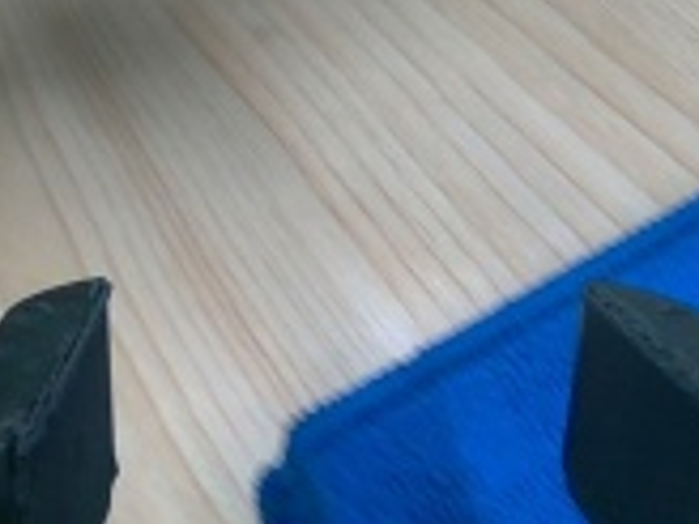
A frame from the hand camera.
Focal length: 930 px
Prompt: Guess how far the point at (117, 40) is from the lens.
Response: 22.6 centimetres

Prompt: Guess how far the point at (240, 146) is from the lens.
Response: 20.1 centimetres

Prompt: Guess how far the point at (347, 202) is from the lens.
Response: 19.0 centimetres

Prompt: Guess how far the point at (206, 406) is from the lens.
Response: 16.2 centimetres

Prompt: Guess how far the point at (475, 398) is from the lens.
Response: 16.0 centimetres

